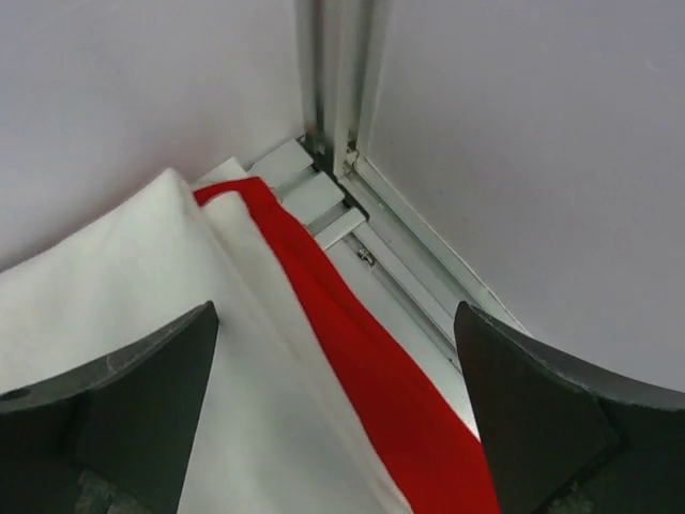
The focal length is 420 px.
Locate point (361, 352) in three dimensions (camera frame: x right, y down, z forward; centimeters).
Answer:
(0.9, 4.1, 17.9)

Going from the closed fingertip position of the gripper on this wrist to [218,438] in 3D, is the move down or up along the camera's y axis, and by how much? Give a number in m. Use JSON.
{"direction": "down", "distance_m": 0.046}

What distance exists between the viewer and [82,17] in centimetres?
12.4

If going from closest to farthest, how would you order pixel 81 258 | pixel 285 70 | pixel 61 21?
pixel 61 21 → pixel 81 258 → pixel 285 70

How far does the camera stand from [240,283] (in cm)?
17.3

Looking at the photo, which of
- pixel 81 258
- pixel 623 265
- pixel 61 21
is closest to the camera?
pixel 61 21

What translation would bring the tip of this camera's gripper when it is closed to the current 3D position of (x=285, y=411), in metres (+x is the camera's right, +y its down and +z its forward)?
(-0.019, 0.038, 0.009)

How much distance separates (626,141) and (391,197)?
144 millimetres

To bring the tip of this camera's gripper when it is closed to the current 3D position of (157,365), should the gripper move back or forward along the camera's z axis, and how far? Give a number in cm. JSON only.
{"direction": "back", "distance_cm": 4.8}

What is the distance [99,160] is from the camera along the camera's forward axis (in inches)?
6.69

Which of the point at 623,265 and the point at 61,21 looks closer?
the point at 61,21

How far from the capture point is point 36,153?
149 millimetres

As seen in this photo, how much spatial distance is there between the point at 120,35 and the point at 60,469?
0.130 metres

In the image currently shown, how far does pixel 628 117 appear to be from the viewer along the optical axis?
11.6cm

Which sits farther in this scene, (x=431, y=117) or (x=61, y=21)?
(x=431, y=117)

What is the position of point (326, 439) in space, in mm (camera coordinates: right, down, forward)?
(-5, 69, 158)

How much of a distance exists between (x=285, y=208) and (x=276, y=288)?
0.153 feet

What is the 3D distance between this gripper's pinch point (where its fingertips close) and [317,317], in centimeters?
3.6

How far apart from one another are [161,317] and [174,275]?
0.017 m

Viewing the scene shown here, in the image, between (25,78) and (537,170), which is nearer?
(25,78)

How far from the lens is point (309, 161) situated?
0.833ft

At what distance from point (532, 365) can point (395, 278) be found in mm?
147

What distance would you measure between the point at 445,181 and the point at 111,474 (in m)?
0.181

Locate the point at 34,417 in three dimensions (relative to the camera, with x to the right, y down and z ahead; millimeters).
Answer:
(-45, 24, 61)

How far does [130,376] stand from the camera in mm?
88

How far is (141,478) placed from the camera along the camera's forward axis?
0.093 meters

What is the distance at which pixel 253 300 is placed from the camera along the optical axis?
6.77 inches
